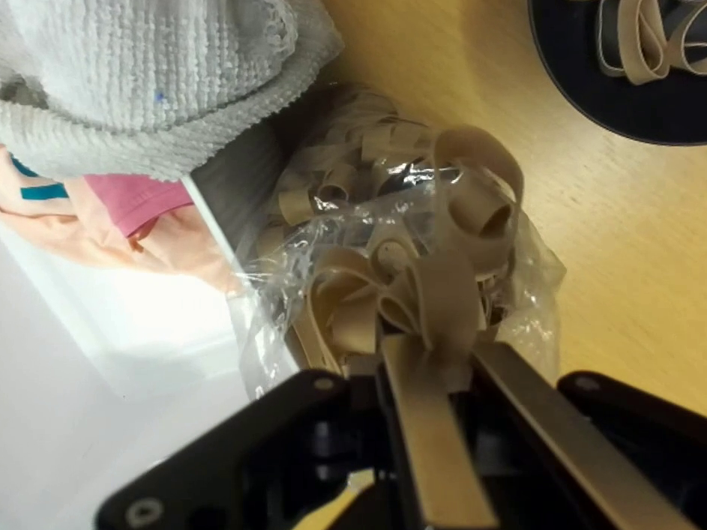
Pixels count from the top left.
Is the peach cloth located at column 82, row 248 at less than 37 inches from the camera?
yes

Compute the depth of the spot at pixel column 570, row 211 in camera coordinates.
15.5 inches

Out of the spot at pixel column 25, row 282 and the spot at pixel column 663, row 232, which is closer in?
the spot at pixel column 663, row 232

